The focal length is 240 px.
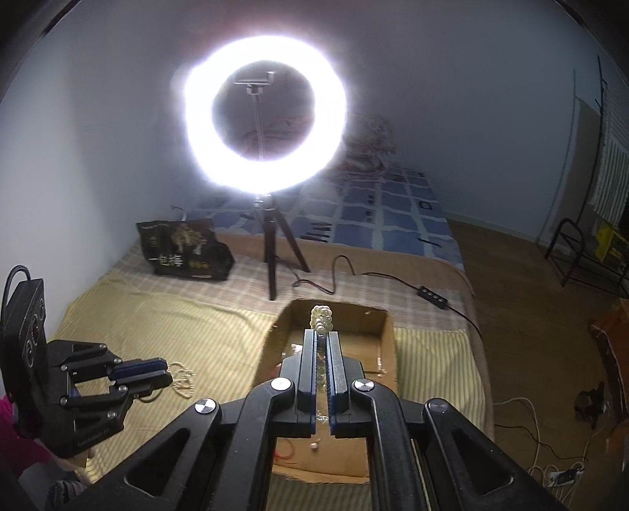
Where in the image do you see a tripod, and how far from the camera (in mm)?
(271, 251), 460 mm

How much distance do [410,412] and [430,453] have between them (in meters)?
0.02

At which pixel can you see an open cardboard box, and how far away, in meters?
[387, 342], 0.343 meters

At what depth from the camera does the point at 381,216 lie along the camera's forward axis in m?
0.81

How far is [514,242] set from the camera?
4.431ft

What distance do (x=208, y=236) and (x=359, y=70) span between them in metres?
1.40

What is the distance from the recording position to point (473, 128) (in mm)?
1101

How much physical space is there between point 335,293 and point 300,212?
42.4cm

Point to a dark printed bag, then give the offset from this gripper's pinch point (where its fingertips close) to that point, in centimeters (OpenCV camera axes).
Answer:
(184,251), offset (-29.7, -8.5, 35.8)

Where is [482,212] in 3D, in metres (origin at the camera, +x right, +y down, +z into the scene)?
(1.227, -0.443, 1.431)

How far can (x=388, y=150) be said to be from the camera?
965 millimetres

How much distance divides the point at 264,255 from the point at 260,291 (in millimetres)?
138

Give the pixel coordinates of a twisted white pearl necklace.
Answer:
(322, 314)

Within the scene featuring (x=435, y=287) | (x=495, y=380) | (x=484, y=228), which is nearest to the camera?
(x=435, y=287)

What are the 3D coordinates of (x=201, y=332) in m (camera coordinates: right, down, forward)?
(-0.211, 0.110, 0.403)

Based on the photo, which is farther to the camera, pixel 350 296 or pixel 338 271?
pixel 338 271

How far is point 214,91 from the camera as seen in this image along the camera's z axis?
0.28 metres

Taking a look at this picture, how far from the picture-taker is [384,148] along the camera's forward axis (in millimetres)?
954

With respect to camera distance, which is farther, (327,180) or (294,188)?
(327,180)

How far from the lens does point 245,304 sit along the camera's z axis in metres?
0.46

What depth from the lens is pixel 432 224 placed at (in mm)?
782

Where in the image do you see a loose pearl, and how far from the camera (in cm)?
(313,445), 25.6 cm
